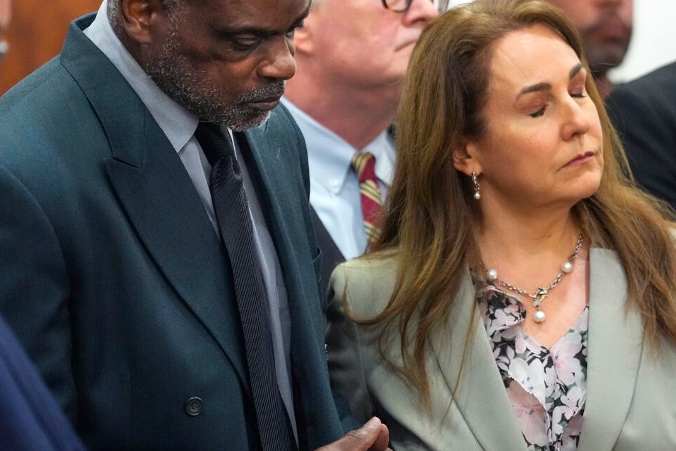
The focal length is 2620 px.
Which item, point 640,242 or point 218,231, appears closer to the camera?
point 218,231

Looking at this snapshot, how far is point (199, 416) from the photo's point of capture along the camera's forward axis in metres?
3.02

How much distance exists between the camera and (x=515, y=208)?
3.93 metres

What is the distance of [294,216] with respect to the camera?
354 centimetres

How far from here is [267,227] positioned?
343 cm

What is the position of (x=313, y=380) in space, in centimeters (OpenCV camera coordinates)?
(-3, 20, 332)

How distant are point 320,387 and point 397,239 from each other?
77 centimetres

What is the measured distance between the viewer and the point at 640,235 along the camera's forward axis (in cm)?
384

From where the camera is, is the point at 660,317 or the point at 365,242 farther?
the point at 365,242

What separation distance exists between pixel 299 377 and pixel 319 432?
75 millimetres

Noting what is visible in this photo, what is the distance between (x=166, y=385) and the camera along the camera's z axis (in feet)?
9.80

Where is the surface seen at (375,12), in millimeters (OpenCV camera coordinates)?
(67, -387, 4753)

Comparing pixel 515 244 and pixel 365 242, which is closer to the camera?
pixel 515 244

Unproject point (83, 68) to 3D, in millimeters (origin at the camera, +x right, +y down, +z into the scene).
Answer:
(-303, -188, 3128)

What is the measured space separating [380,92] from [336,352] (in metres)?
0.97

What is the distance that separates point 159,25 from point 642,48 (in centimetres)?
456

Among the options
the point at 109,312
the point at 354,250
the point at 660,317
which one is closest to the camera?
the point at 109,312

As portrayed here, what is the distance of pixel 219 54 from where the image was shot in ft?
10.0

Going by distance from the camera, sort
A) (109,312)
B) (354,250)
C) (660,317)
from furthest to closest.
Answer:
(354,250), (660,317), (109,312)

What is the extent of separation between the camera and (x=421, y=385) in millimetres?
3698

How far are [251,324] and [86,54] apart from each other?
38 centimetres

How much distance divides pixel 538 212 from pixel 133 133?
3.23ft

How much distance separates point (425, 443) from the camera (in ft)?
11.9
